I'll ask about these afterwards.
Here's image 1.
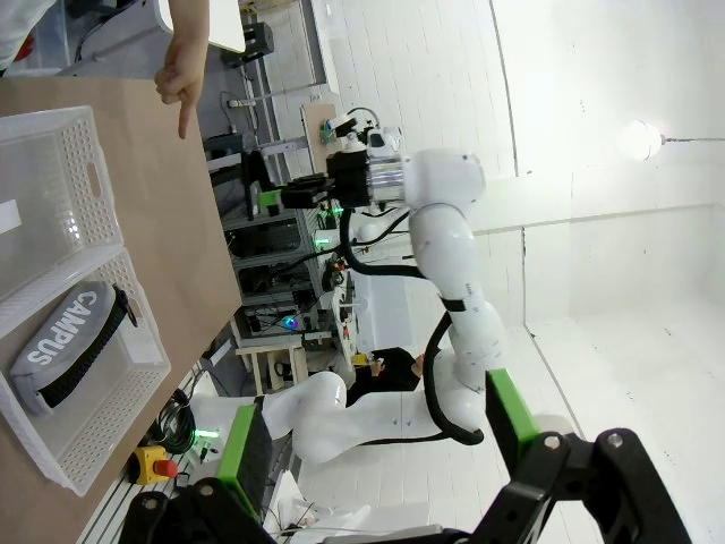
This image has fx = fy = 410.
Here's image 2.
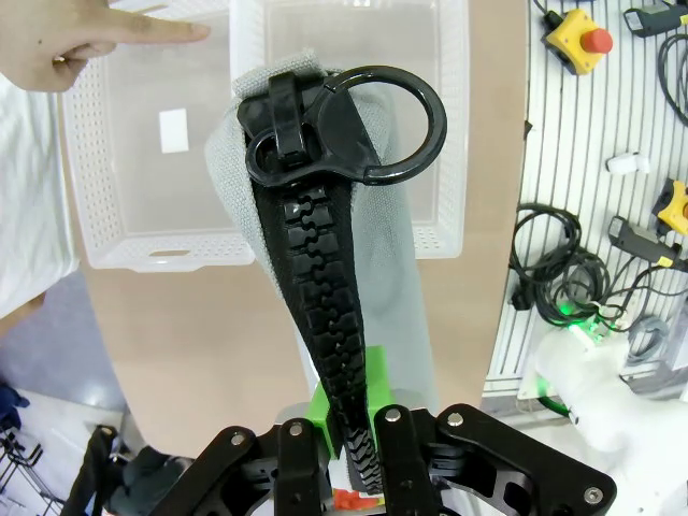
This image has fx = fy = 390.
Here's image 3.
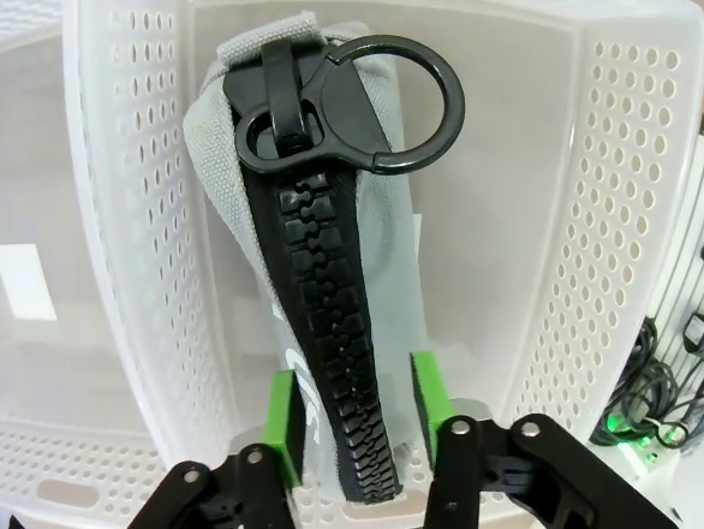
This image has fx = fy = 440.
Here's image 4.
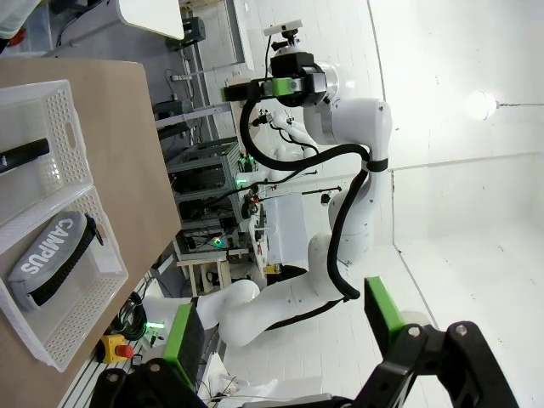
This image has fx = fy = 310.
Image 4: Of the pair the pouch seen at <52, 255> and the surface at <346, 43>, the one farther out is the surface at <346, 43>.
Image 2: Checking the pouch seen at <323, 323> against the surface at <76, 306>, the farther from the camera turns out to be the surface at <76, 306>.
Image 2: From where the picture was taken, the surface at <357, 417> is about 0.13 m away.
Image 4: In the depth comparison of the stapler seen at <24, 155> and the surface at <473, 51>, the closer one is the stapler seen at <24, 155>.
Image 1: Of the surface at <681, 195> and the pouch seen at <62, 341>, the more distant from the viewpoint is the surface at <681, 195>.
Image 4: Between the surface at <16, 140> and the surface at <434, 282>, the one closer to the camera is the surface at <16, 140>.
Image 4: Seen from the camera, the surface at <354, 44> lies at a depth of 3.36 m.
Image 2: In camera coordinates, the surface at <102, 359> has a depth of 1.64 m.
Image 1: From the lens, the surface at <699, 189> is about 3.53 m away.
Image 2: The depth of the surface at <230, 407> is 0.57 m.
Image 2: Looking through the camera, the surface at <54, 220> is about 0.46 m away.
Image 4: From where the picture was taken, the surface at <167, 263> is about 2.63 m away.
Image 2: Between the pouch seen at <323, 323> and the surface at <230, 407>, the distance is 0.54 m.
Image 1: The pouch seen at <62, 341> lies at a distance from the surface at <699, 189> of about 5.37 m.
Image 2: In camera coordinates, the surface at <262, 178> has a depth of 0.10 m.
